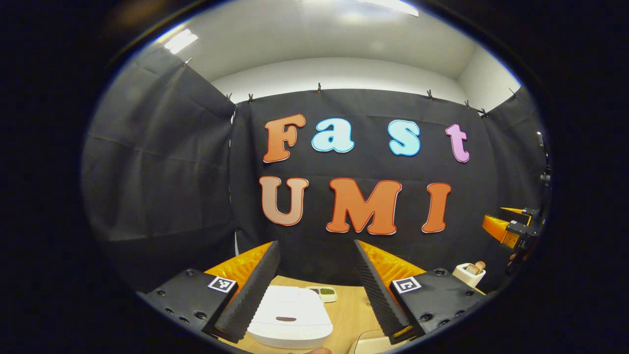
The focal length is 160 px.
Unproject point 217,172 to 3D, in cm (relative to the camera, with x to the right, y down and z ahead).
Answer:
(-63.8, -4.6, 89.0)

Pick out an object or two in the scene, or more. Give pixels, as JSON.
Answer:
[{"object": "white chopstick holder", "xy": [468, 274]}, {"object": "white rice cooker", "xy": [290, 317]}]

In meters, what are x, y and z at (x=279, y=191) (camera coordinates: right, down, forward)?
(-0.207, 0.084, 0.913)

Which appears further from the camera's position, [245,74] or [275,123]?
[245,74]

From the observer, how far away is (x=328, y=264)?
0.757 m

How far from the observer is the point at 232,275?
0.263 ft

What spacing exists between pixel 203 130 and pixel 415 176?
1.247 meters

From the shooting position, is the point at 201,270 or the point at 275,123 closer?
the point at 201,270

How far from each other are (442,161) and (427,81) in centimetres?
129.3

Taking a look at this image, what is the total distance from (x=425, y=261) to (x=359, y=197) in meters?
0.573

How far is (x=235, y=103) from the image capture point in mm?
1133

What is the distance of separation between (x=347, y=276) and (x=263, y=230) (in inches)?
24.57

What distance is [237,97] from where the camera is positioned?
44.81 inches

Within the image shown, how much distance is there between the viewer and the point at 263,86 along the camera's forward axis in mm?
1299

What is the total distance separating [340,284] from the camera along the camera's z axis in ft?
2.327

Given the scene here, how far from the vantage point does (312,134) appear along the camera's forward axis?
89.9cm

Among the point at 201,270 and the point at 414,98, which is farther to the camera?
the point at 414,98

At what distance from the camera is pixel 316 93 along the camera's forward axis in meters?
0.964
